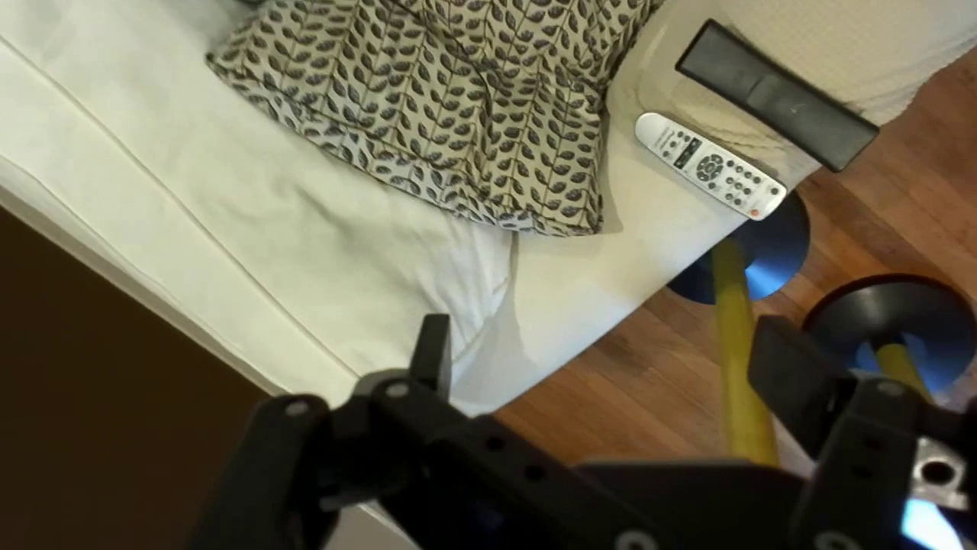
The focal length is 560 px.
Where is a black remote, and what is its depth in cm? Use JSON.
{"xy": [775, 98], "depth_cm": 52.5}
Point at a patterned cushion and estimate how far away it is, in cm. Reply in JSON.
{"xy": [458, 99], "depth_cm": 64.1}
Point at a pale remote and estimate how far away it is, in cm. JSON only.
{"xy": [710, 166], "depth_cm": 57.0}
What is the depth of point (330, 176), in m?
0.643
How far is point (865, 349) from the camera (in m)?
1.305
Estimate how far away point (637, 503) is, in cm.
8.6
